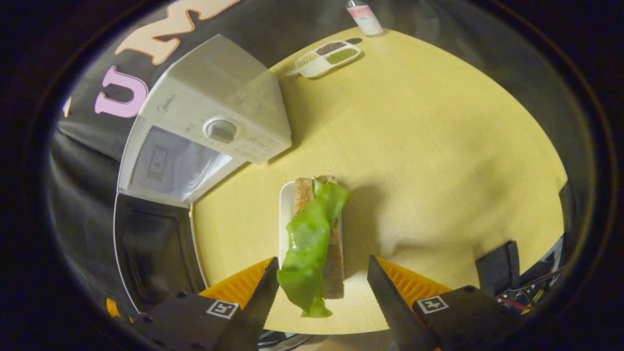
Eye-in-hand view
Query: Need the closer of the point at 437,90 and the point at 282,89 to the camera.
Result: The point at 437,90 is closer to the camera.
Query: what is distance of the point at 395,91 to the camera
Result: The depth is 24.4 cm.
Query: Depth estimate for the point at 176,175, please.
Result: It's 44.6 cm away.
